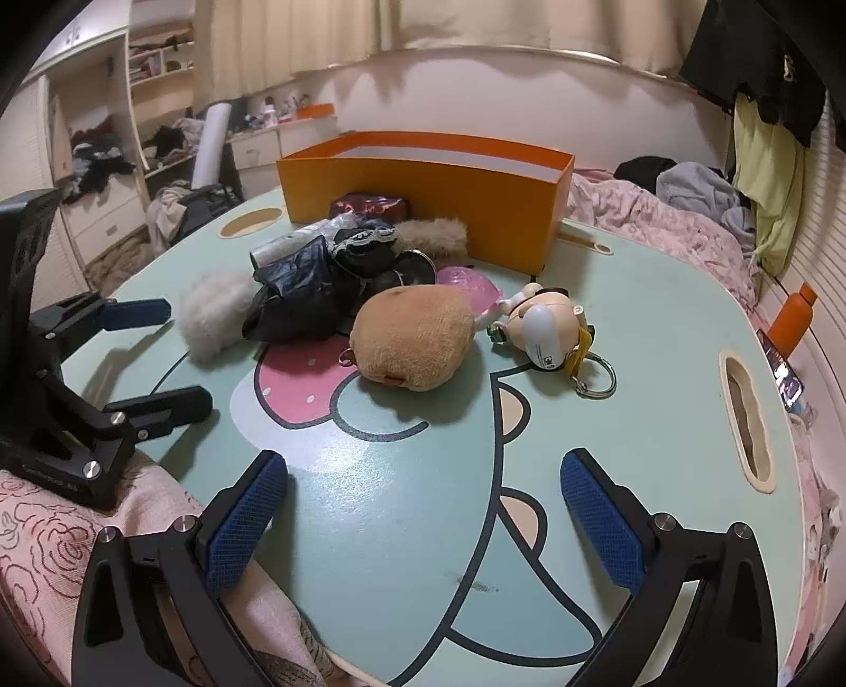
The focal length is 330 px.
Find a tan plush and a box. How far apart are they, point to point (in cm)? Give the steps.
Tan plush: at (412, 335), depth ≈ 12.2 cm
Box: at (509, 189), depth ≈ 16.8 cm
Gap across the image ≈ 10.6 cm
Depth gap = 16.8 - 12.2 = 4.6 cm
Distance = √(gap across the image² + depth gap²) = √(10.6² + 4.6²) = 11.6 cm
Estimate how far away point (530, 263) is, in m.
0.197
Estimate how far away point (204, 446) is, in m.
0.119
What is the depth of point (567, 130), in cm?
98.1
